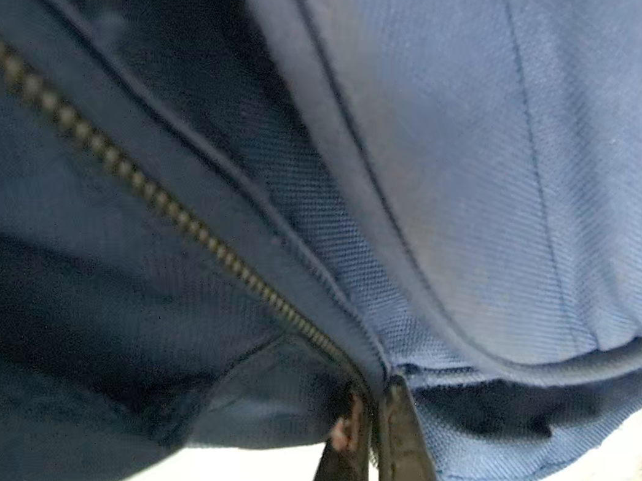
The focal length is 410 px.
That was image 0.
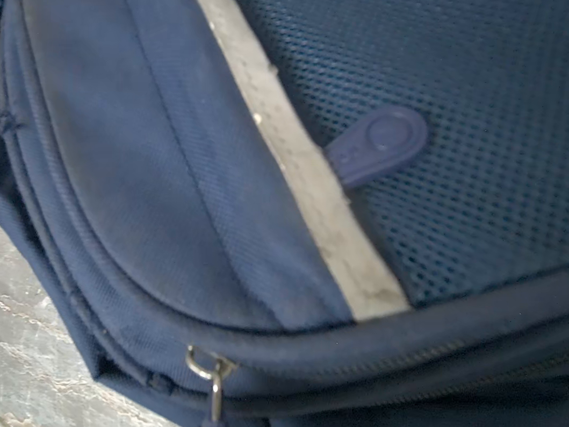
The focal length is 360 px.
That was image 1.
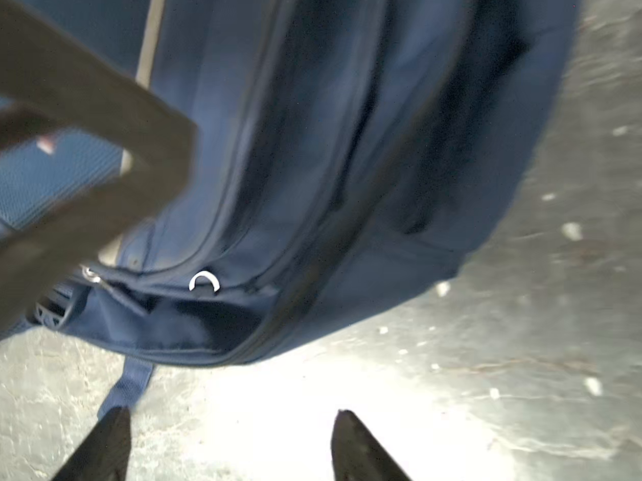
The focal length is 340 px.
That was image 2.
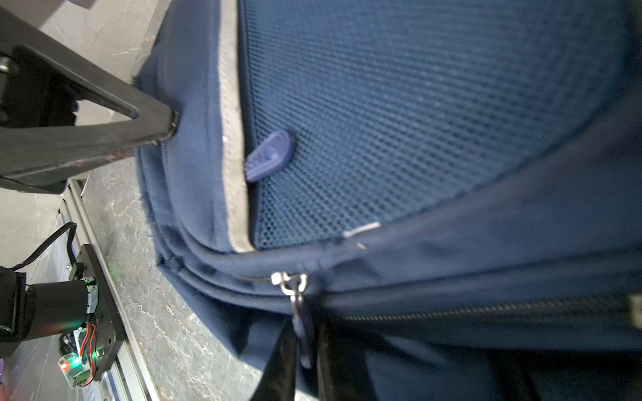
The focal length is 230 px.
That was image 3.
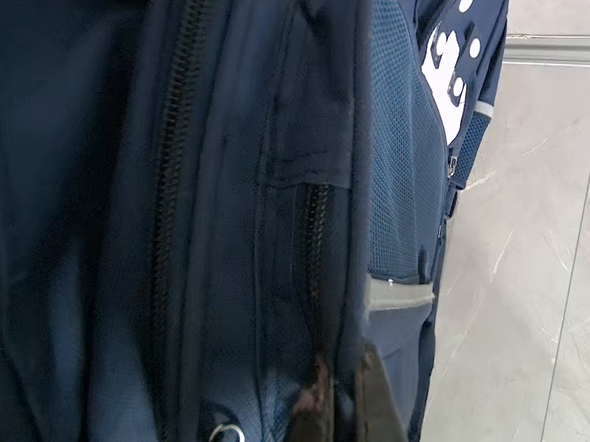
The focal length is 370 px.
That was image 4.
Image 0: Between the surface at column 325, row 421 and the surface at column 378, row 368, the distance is 2.4 cm.
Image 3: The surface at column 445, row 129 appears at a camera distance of 4.8 cm.
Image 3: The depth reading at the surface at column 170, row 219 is 10.7 cm.
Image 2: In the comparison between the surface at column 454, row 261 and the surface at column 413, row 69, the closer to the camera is the surface at column 413, row 69.
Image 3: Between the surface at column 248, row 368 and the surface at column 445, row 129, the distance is 21.0 cm.
